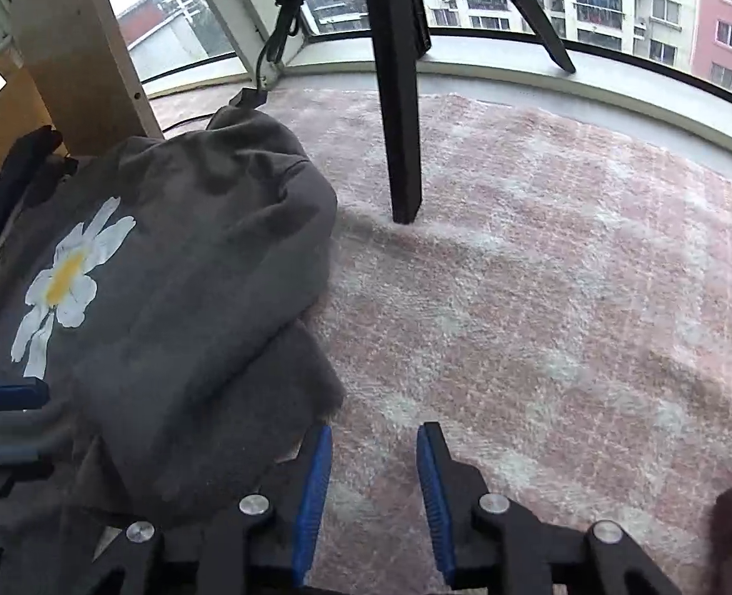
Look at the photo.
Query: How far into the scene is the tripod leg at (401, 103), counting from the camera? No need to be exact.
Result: Roughly 6 inches.
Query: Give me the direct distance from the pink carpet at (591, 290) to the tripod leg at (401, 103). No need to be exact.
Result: 4 inches
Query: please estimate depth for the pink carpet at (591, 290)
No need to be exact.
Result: 6 inches from the camera.
